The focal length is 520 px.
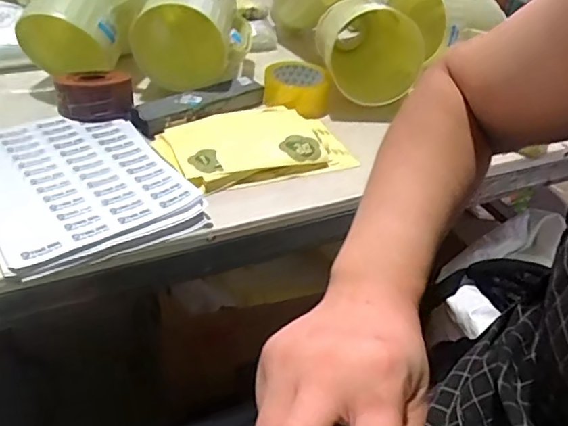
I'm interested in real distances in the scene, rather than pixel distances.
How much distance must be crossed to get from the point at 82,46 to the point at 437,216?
25.73 inches

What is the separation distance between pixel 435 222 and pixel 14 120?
670 millimetres

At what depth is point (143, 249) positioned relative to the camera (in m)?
0.544

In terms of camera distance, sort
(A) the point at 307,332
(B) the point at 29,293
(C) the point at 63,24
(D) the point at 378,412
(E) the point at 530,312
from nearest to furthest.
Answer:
1. (D) the point at 378,412
2. (A) the point at 307,332
3. (E) the point at 530,312
4. (B) the point at 29,293
5. (C) the point at 63,24

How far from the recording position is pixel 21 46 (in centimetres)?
80.4

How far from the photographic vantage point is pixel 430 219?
351mm

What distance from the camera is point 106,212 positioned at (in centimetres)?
55.8

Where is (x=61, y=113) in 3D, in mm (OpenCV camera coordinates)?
(-302, -134, 712)

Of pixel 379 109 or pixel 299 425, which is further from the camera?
pixel 379 109

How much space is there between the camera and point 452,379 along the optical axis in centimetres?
38.5

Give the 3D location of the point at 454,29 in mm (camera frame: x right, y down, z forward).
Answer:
(273, -293, 838)

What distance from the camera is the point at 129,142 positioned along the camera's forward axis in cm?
67.2

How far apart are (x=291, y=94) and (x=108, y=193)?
0.332 meters

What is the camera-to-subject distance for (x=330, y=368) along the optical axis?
0.250 metres

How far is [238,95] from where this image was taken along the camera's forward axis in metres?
0.783

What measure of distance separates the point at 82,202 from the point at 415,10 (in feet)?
2.325

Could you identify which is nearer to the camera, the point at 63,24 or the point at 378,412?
the point at 378,412

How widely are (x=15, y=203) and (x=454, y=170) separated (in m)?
0.445

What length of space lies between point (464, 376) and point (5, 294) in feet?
1.373

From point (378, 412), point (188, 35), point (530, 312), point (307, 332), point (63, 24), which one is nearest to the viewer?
point (378, 412)

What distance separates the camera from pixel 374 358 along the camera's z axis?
0.818 ft

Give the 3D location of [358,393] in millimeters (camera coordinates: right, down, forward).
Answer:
(34, 82, 240)

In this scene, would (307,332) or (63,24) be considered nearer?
(307,332)
